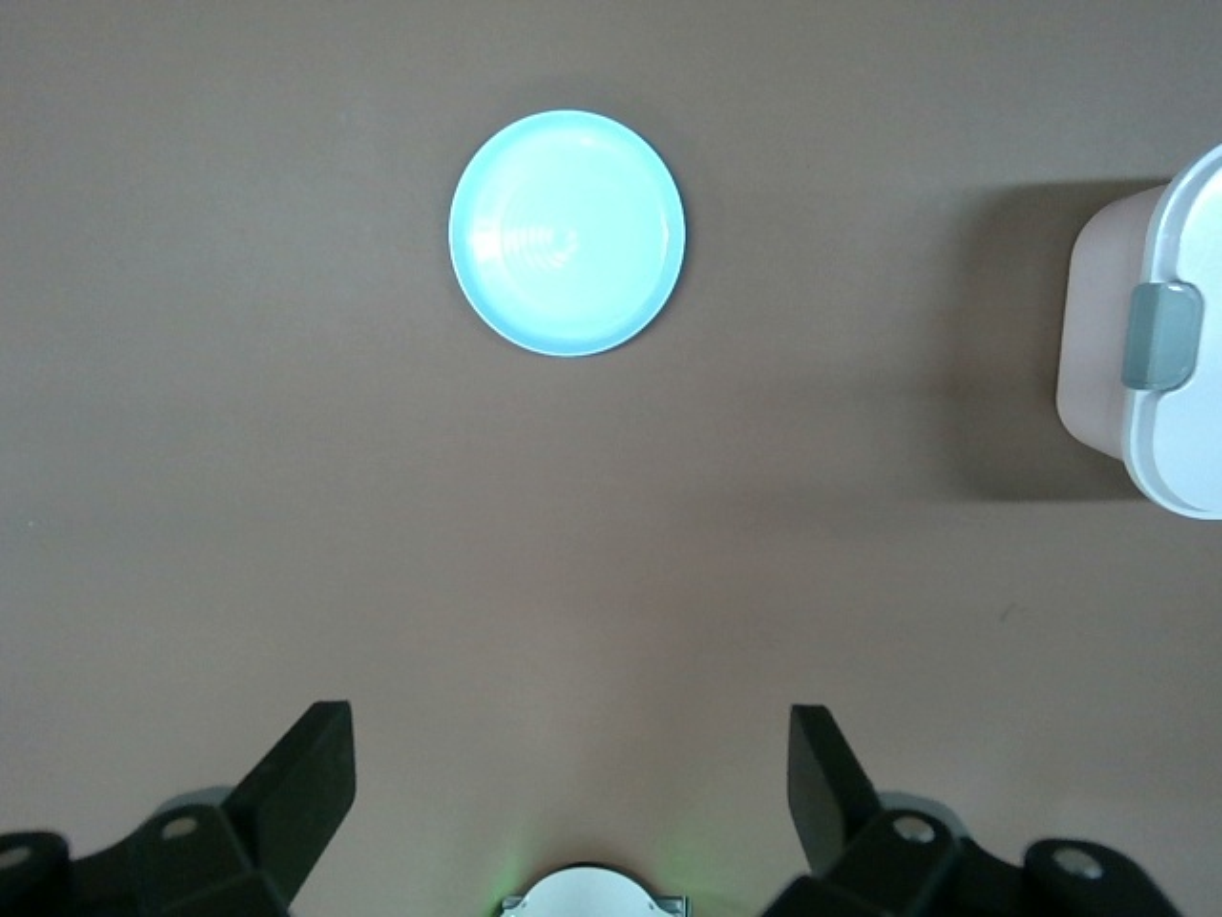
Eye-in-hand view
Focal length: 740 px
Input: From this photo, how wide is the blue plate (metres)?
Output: 0.185 meters.
